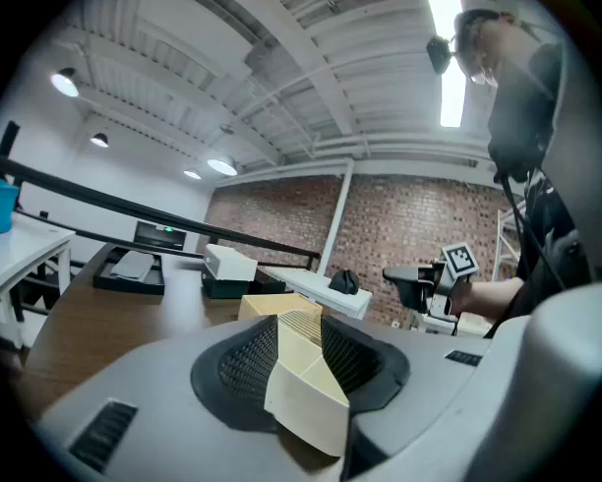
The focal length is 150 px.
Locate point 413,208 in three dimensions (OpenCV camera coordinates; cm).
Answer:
(144.0, -41.7, 160.5)

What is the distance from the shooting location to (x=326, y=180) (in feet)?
8.16

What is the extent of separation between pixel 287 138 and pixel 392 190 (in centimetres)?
220.6

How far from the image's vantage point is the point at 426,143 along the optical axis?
4.421 ft

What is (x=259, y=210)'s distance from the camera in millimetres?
3383

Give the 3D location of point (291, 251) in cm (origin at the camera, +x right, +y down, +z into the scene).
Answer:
(-11.0, 12.2, 174.5)

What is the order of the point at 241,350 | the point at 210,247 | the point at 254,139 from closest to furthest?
1. the point at 241,350
2. the point at 210,247
3. the point at 254,139

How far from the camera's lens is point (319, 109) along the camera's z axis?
68.50 inches

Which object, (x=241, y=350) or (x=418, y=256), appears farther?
(x=418, y=256)

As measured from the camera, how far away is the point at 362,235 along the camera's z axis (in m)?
1.94

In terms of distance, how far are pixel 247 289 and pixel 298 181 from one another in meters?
2.69

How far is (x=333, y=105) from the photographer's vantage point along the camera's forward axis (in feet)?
4.46

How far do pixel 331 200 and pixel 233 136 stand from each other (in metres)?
2.71

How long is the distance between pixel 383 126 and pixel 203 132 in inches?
151.80

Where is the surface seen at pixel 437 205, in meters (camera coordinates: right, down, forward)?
(1.697, -0.441, 1.432)

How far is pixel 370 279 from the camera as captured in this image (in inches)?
70.32

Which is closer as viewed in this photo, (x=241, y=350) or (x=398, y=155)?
(x=241, y=350)

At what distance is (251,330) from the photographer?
0.08 m

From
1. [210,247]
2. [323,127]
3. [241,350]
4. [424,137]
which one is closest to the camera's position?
[241,350]

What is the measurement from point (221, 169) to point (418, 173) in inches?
121.05

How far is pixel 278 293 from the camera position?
644 millimetres

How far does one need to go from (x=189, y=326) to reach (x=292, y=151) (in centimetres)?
351.3

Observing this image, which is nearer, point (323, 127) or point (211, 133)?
point (323, 127)
